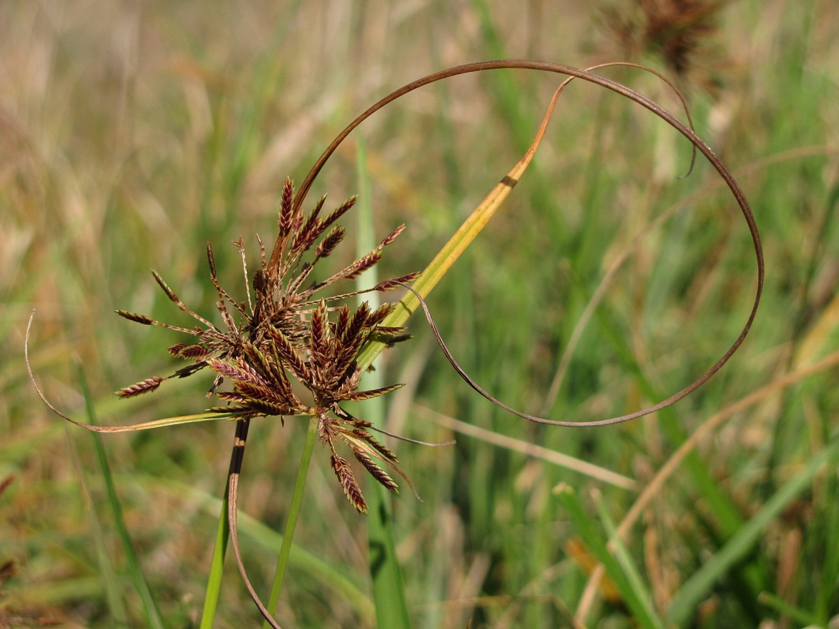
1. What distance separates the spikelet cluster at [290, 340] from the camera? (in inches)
7.8 inches
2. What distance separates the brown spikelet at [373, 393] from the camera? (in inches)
7.5 inches
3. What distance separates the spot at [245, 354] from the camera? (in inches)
7.7 inches
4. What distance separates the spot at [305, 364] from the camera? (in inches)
7.7 inches
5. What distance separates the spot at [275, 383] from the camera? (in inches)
7.4 inches
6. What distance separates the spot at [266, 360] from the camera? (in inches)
7.4 inches
